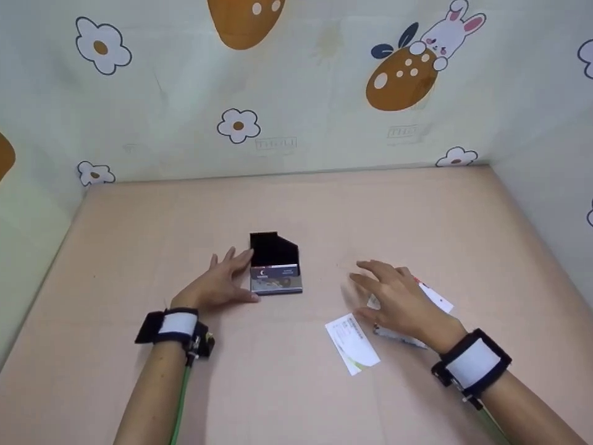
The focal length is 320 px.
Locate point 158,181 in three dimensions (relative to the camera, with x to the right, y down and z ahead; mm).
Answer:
(-340, -100, 781)

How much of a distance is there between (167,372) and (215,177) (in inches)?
19.51

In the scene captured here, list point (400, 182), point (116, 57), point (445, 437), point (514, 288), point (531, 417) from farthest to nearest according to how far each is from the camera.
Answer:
point (400, 182) > point (514, 288) > point (116, 57) > point (445, 437) > point (531, 417)

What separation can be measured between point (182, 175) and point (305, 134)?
0.319 metres

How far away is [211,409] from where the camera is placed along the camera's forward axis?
47.7 cm

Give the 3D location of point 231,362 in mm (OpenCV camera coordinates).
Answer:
(-106, 226, 519)

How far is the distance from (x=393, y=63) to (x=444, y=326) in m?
0.450

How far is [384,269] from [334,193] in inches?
10.63

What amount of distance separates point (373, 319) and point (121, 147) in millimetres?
627

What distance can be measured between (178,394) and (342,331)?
0.895 feet

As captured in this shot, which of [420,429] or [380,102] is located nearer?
[420,429]

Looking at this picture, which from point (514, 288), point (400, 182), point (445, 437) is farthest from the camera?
point (400, 182)

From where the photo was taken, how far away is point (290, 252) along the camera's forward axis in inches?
25.43

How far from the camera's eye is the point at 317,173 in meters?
0.811

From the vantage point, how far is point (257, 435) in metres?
0.453

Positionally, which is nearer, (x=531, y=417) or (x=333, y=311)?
(x=531, y=417)

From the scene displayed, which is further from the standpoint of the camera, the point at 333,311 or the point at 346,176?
the point at 346,176

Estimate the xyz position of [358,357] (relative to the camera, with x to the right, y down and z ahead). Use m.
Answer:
(0.100, 0.217, 0.525)

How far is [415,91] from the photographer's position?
0.636m

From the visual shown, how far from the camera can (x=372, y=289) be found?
0.505 m

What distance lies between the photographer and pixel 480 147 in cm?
76.8

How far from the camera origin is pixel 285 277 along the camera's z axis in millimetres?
613

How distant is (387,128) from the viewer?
0.713 metres
